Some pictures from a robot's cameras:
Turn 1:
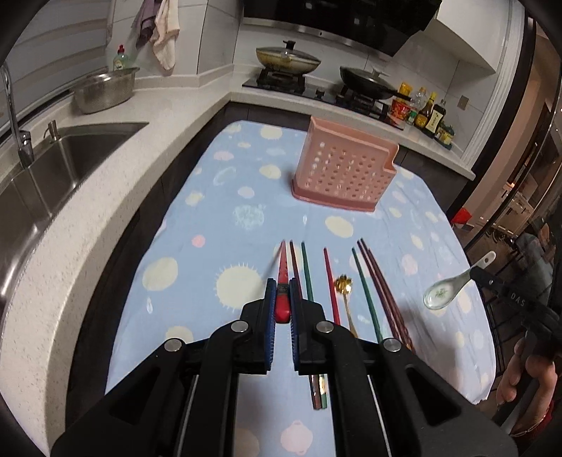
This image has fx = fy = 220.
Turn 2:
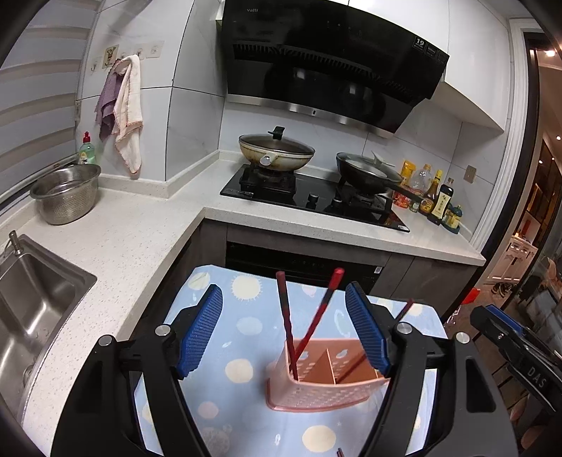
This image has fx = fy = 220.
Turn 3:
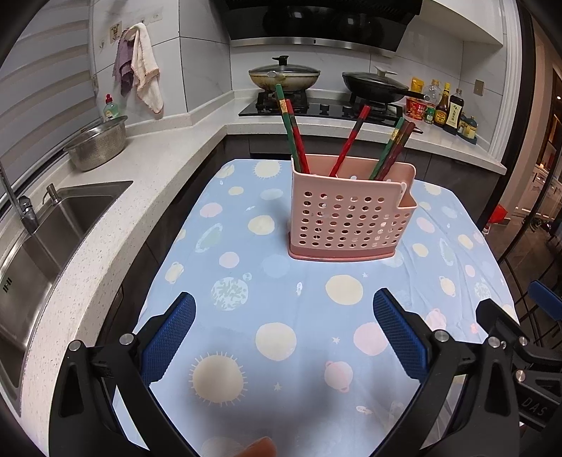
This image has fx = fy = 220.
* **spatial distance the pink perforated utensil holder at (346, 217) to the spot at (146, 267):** 0.35 m
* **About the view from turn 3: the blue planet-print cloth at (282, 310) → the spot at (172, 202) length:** 0.32 m
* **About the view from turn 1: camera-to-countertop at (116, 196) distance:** 0.24 m
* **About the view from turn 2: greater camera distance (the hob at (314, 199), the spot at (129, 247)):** the hob at (314, 199)
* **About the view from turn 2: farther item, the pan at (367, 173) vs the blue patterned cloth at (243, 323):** the pan
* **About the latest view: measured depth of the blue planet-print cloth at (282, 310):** 0.27 m
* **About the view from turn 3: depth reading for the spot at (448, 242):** 0.35 m
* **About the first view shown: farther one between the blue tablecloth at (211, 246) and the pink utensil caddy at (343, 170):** the pink utensil caddy
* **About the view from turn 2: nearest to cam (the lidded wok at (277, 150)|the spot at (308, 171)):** the lidded wok at (277, 150)
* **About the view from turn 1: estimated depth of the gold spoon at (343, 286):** 0.29 m
